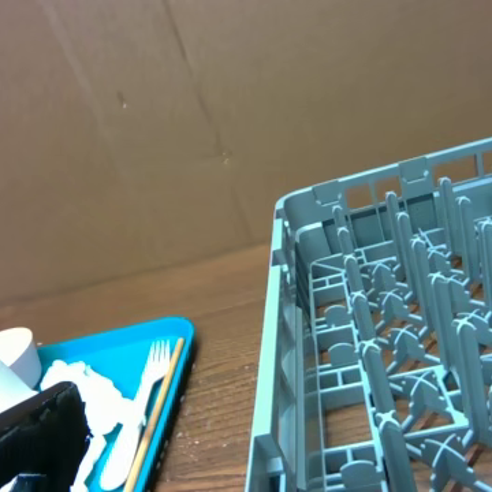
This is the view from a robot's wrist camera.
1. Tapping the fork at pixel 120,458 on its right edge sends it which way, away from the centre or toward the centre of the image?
away from the centre
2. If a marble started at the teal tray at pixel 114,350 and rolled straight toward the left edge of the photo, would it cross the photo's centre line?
no
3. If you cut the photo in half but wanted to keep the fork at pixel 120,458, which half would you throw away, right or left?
right
